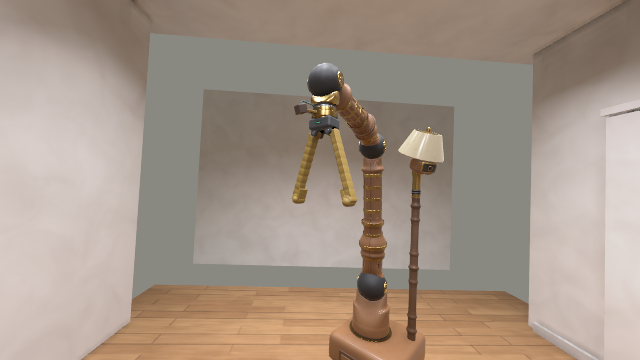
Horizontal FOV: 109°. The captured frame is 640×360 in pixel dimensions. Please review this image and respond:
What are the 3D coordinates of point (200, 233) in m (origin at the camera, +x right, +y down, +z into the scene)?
(-2.071, 0.927, 3.997)

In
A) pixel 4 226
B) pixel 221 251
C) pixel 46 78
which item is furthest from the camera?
pixel 221 251

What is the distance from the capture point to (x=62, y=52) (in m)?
1.551

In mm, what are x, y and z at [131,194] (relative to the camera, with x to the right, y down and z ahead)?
(-1821, 140, 2228)

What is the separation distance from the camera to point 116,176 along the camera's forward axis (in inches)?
80.37

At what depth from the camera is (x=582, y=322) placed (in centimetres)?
206.3

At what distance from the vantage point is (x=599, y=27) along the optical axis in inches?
80.39

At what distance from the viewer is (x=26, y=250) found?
140.2cm

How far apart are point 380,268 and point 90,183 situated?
7.308 ft

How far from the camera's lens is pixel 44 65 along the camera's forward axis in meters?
1.450

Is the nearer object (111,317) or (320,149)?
(111,317)

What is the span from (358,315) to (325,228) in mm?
3009

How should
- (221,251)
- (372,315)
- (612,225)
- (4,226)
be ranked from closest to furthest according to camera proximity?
1. (372,315)
2. (4,226)
3. (612,225)
4. (221,251)

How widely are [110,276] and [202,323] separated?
93.4 centimetres

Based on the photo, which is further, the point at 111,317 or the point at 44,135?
the point at 111,317

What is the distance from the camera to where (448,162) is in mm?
4313

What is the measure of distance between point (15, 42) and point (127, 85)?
819 millimetres

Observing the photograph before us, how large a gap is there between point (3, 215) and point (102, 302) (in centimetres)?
108.1

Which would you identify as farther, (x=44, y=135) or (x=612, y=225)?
(x=612, y=225)

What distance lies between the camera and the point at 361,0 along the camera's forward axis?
78.59 inches

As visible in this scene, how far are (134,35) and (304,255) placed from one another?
11.911ft

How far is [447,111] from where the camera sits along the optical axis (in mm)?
4339

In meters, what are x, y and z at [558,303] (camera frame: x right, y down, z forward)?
(2.339, 1.211, 2.262)
